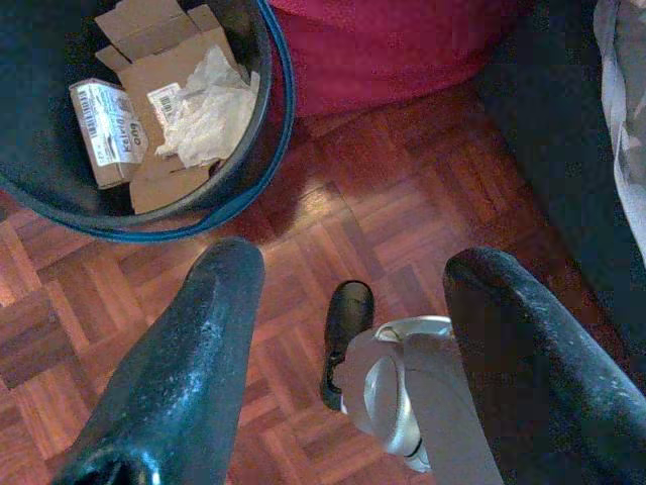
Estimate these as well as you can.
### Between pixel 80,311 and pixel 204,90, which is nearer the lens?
pixel 204,90

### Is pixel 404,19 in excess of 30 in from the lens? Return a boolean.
false

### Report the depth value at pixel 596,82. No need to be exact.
approx. 16 in

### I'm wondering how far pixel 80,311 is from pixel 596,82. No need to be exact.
approx. 30 in

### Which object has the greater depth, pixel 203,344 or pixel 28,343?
pixel 28,343

